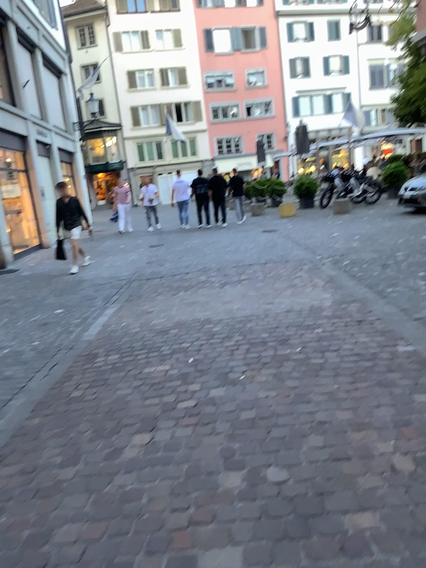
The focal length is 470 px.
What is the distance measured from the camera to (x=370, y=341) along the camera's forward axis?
11.4ft

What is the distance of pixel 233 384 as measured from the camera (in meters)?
2.96

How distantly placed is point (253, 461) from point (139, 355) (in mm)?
1844

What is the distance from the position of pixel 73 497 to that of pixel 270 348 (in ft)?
6.13

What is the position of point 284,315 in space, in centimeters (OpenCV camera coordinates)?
(66, 34, 434)

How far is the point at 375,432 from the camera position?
86.9 inches

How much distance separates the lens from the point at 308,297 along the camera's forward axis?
192 inches

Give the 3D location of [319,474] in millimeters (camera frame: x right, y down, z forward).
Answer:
(443, 812, 1937)

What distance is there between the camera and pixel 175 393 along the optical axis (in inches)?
116

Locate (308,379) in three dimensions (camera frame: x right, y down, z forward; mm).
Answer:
(594, 627, 2898)

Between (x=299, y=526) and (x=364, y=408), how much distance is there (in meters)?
0.94

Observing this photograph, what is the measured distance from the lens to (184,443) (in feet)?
7.60

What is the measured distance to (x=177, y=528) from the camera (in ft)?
5.69

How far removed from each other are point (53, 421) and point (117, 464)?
2.51ft

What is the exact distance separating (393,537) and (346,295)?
345cm

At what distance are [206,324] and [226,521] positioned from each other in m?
2.65

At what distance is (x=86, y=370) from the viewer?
360 centimetres

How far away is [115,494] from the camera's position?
6.53 ft
